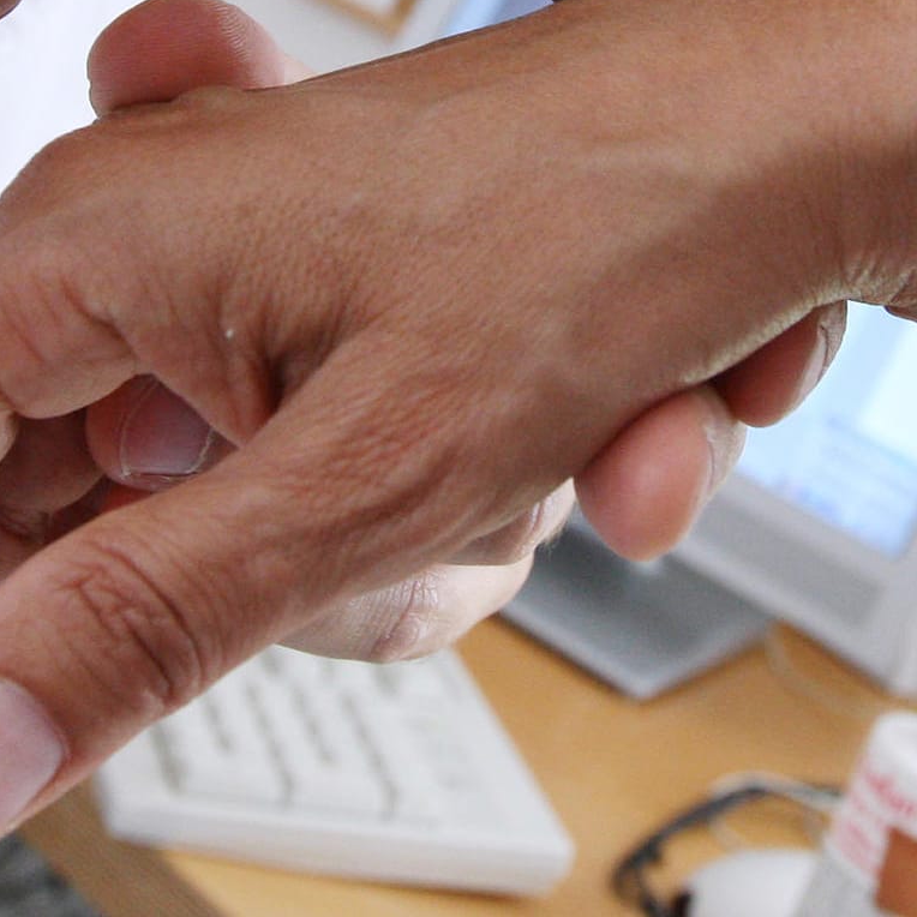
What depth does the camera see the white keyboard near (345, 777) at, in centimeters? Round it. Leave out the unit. 78
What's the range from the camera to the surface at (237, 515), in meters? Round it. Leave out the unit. 0.45
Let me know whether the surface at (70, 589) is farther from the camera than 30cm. yes
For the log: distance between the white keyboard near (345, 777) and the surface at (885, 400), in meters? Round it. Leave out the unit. 0.33
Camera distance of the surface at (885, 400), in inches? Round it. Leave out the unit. 38
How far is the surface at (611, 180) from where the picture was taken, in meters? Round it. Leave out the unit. 0.48
